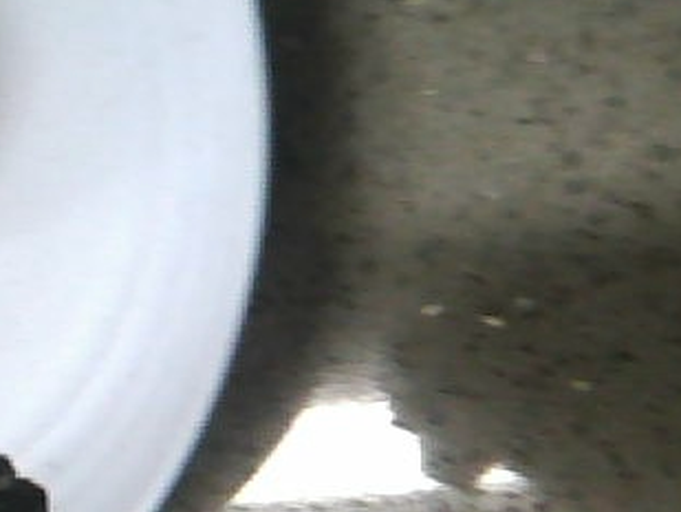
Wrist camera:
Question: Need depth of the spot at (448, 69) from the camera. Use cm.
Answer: 19.8cm

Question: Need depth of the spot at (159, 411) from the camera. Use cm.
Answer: 19.8cm

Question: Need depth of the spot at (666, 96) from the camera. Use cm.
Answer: 18.7cm

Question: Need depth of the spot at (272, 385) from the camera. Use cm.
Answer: 20.9cm

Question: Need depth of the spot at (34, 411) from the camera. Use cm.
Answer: 22.0cm

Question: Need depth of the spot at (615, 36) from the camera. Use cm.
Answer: 18.9cm

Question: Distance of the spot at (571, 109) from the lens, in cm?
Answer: 19.2cm

